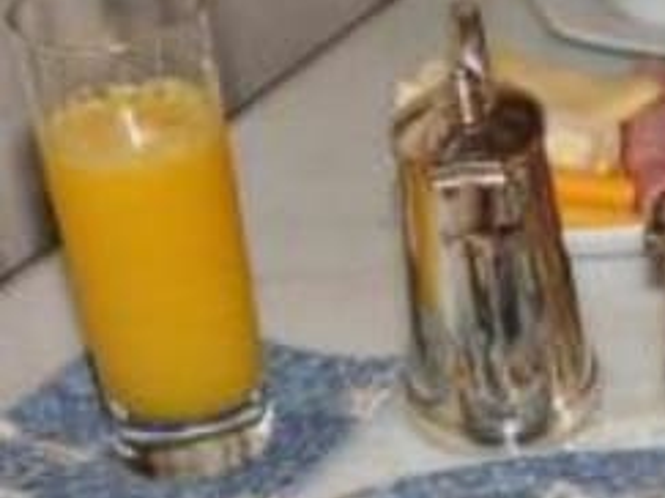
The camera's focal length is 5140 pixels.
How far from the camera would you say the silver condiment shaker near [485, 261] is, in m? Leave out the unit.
1.666

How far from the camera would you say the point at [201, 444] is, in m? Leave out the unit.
1.683

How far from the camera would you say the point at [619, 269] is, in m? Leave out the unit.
1.778

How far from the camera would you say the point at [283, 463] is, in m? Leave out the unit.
1.683

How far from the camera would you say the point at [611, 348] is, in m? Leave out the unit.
1.738

